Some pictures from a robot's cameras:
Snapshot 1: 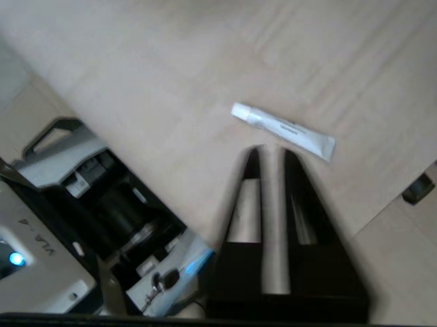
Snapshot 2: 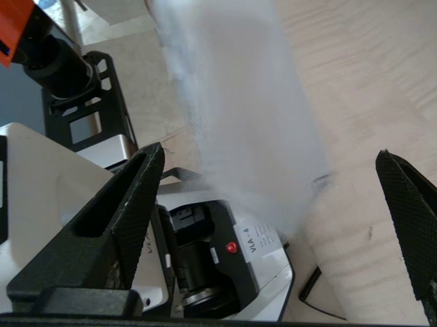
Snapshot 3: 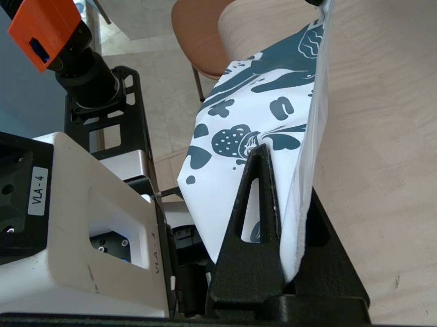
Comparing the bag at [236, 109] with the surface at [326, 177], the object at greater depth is the surface at [326, 177].
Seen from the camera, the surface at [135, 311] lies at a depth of 13.4 inches.
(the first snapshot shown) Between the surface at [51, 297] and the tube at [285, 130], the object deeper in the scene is the surface at [51, 297].
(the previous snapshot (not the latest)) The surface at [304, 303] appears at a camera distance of 34.7 inches.
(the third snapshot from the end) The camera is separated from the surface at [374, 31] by 7.5 inches.
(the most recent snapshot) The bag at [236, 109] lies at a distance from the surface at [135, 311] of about 11.5 inches.
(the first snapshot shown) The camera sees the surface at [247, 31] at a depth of 8.0 inches.
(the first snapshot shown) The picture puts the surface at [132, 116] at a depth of 8.6 inches.
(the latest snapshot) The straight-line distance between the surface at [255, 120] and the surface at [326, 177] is 6.2 inches.
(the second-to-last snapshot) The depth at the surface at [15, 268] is 8.5 inches.
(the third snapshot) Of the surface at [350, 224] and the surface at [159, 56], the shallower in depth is the surface at [350, 224].
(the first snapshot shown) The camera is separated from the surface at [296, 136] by 7.9 inches.
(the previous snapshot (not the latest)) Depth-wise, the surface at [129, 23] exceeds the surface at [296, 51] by 53.2 inches.
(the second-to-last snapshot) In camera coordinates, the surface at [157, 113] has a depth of 53.2 inches.
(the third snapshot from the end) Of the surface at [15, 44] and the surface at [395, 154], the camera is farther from the surface at [15, 44].
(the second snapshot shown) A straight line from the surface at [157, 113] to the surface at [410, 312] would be 50.2 inches long.
